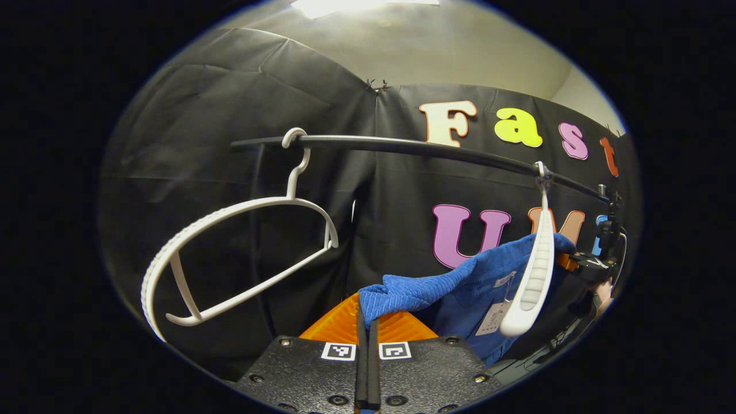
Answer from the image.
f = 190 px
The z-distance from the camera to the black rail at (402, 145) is 18.3 cm.
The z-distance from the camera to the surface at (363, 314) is 10.1 cm.
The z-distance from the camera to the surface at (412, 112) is 80.2 cm.
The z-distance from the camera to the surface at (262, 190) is 19.0 cm.
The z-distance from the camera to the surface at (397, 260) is 77.3 cm.
